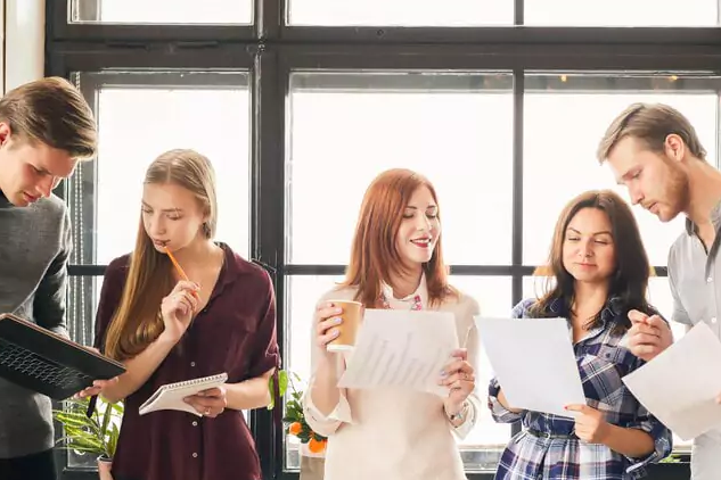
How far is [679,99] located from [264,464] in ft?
5.76

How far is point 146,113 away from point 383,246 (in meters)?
1.12

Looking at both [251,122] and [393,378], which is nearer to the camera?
[393,378]

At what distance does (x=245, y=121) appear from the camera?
281 centimetres

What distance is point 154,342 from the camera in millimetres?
2000

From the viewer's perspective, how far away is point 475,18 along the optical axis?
283cm

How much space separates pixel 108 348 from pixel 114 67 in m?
1.13

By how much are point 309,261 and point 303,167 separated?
0.99ft

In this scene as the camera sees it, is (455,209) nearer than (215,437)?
No

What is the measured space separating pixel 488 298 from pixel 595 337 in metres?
0.69

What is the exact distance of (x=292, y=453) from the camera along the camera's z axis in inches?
107

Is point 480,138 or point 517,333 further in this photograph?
point 480,138

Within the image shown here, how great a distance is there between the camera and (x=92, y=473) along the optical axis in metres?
2.69

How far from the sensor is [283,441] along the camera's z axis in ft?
8.89

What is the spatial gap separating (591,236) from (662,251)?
764 millimetres

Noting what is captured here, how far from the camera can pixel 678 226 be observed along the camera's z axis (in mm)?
2776

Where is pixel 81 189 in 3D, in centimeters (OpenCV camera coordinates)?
(-89, -16, 280)

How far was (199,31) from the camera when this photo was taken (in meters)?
2.79

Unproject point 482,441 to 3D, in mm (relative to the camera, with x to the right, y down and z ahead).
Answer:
(390, 647, 2751)

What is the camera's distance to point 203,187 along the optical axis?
81.3 inches

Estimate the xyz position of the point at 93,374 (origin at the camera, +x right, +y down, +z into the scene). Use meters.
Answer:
(-0.54, 0.27, 1.75)
